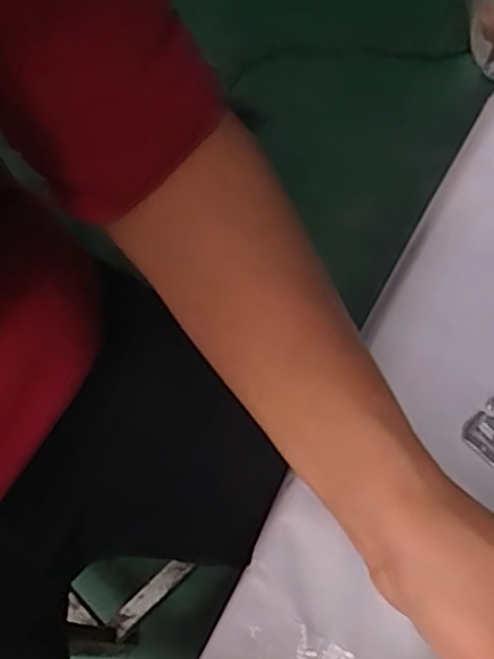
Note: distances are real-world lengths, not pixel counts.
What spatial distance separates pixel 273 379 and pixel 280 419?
0.016 meters

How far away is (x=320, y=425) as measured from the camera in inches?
9.79

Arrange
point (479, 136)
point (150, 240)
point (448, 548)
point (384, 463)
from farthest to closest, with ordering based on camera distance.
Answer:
1. point (479, 136)
2. point (150, 240)
3. point (384, 463)
4. point (448, 548)

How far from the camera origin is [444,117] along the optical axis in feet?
4.966

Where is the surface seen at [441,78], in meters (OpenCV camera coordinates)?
(0.413, -0.522, 1.520)

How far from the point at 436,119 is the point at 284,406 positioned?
1.401m

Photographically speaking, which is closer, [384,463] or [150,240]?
[384,463]

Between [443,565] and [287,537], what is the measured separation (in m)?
0.148

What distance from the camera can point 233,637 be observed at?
0.330 metres

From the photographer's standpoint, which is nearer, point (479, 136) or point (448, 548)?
point (448, 548)

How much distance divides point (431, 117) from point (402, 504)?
57.03 inches

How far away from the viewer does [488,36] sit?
1378mm

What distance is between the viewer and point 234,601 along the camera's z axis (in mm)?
337

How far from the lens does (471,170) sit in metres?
0.421

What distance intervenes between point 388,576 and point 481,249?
232 millimetres

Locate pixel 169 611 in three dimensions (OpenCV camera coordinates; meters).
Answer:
(-0.121, 0.441, 1.040)

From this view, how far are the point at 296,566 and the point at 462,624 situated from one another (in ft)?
0.480

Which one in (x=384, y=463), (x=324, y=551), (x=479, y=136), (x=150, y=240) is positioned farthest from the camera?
(x=479, y=136)

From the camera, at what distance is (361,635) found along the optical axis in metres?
0.323

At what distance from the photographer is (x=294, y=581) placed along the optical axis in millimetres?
337

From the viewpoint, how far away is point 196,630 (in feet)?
3.358

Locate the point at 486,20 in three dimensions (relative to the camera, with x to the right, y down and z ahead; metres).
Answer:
(0.459, -0.582, 1.384)
